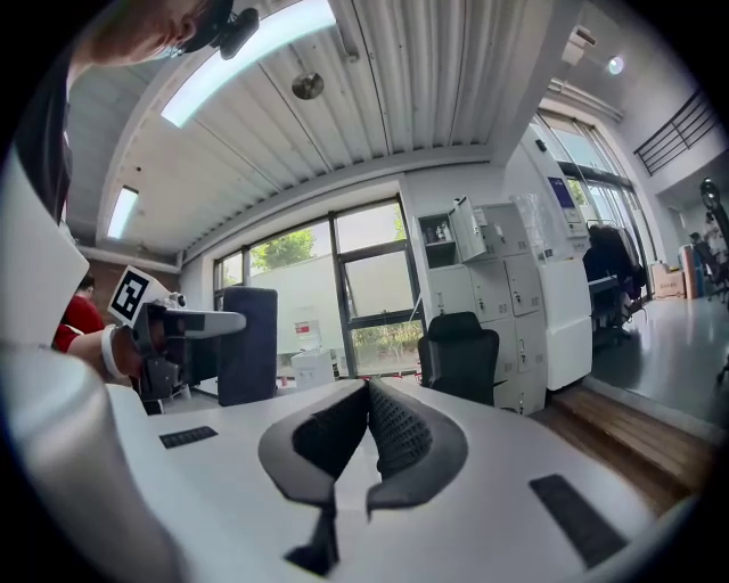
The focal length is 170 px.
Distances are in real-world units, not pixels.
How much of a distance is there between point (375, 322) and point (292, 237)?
1.79 metres

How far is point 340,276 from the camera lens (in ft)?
7.06

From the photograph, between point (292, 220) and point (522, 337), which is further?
point (292, 220)

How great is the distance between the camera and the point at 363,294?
2184mm

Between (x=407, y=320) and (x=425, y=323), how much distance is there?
212mm

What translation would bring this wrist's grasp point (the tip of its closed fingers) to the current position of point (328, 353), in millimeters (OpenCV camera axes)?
(-420, 599, 1727)

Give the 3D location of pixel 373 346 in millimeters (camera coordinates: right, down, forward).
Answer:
(73, 647, 2093)

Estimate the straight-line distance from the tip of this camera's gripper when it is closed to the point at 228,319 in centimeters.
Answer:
17.0

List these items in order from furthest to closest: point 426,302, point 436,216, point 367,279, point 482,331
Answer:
point 367,279, point 426,302, point 436,216, point 482,331

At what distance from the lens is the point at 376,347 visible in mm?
2083

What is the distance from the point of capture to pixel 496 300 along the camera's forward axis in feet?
3.67

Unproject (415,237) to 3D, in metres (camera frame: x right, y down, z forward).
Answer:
(0.440, -0.527, 1.507)

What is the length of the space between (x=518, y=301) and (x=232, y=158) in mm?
3067

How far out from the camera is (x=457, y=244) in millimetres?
1219

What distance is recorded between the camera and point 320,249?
2319 mm

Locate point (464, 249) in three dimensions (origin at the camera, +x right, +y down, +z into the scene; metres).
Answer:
(0.714, -0.331, 1.153)

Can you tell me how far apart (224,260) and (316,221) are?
7.032 feet

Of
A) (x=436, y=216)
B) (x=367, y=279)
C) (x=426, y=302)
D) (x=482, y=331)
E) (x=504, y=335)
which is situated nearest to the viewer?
(x=482, y=331)

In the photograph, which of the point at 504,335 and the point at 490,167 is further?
the point at 490,167

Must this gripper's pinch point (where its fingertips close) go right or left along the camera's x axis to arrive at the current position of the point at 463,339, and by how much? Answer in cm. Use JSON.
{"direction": "right", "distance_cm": 63.7}

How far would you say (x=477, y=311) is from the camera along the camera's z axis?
1144mm

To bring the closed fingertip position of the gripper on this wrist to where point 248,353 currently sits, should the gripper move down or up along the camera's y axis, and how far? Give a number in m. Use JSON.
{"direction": "down", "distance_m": 0.022}

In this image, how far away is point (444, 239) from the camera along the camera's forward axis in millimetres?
1343

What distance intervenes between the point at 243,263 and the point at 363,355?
2.50 meters

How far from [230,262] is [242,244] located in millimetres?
517

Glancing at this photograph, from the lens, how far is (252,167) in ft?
5.02
